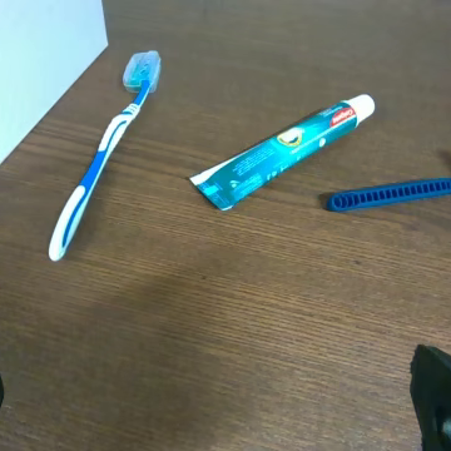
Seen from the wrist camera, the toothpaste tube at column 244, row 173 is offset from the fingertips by 3cm to the right.
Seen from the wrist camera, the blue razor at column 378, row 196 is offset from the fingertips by 11cm to the right.
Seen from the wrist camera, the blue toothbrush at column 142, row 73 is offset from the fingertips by 4cm to the left.
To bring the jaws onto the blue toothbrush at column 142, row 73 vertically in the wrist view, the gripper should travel 5cm up.
